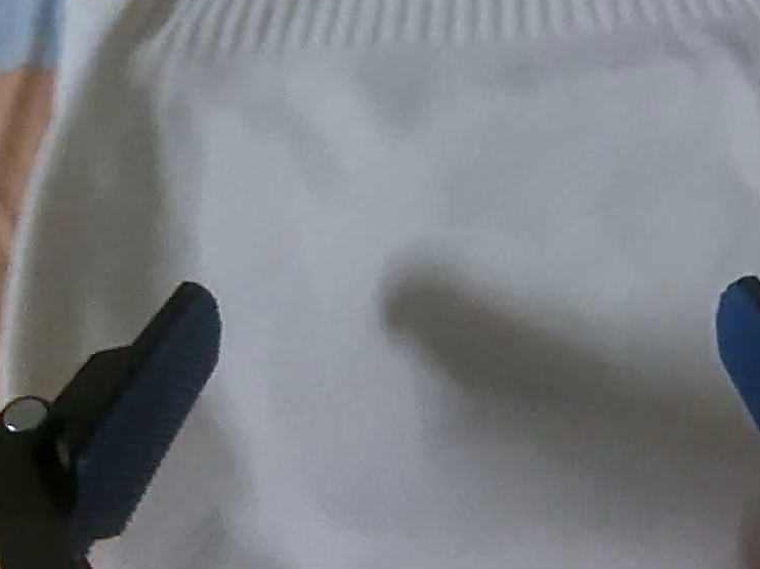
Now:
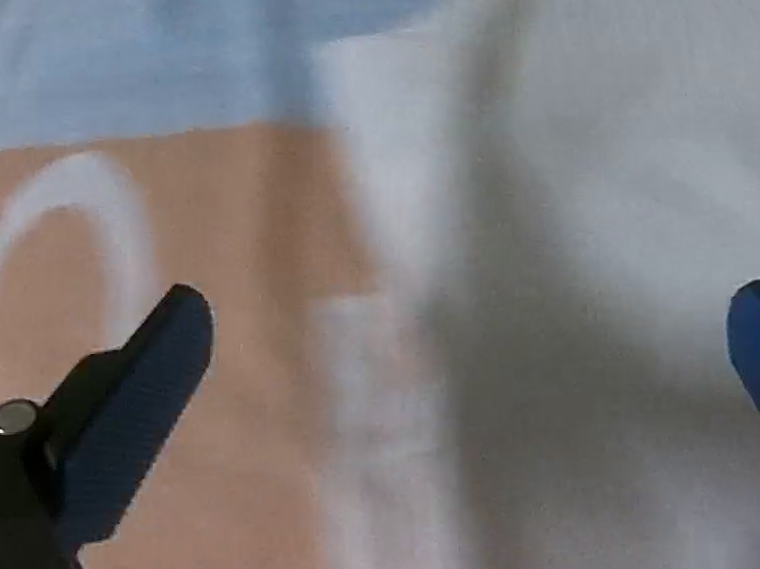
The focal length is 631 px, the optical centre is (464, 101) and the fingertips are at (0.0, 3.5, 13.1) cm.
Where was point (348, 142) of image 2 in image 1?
[58, 79]
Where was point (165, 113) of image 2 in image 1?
out of view
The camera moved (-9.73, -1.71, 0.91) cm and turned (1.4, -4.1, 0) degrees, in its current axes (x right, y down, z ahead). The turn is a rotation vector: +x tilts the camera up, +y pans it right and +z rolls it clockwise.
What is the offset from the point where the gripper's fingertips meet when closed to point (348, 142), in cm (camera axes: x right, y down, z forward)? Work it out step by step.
Same point in image 1: (58, 79)
Lens distortion: too large to triangulate
Estimated depth ≈ 21.5 cm
Right of the camera = (x − centre x) × depth / focal length = (348 − 464) × 21.5 / 631 = -4.0 cm
Down from the camera = (y − centre y) × depth / focal length = (142 − 101) × 21.5 / 631 = 1.4 cm
From the fingertips = (right, down, depth) − fingertips = (-4.0, 1.4, 21.5) − (0.0, 3.5, 13.1) = (-4.0, -2.1, 8.4) cm
Between the fingers? no
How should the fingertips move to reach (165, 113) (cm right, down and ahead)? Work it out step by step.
Same point in image 1: out of view, so can't triangulate
Estimated depth ≈ 23.2 cm
Right of the camera ≈ -12.0 cm
Down from the camera ≈ 0.5 cm
From the fingertips = (right, down, depth) − fingertips = (-12.0, 0.5, 23.2) − (0.0, 3.5, 13.1) = (-12.0, -3.0, 10.1) cm
Between the fingers? no
